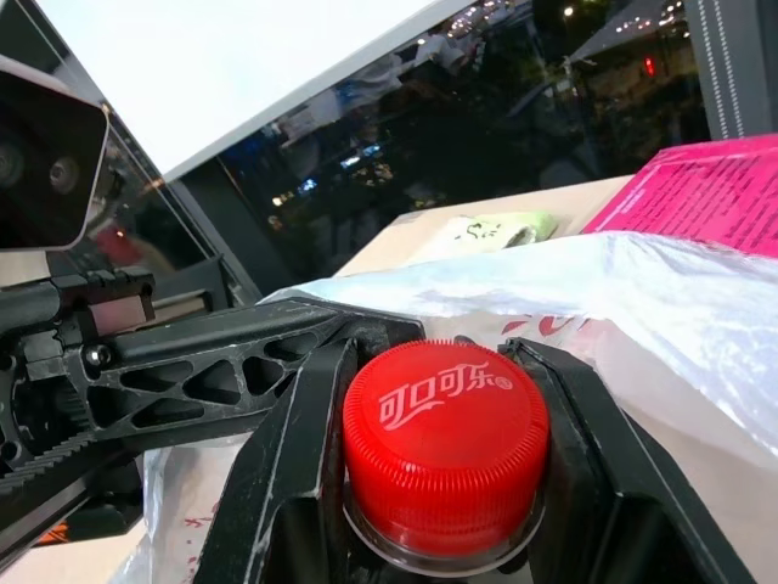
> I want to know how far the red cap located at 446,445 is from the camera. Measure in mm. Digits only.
63
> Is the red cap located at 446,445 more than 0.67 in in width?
yes
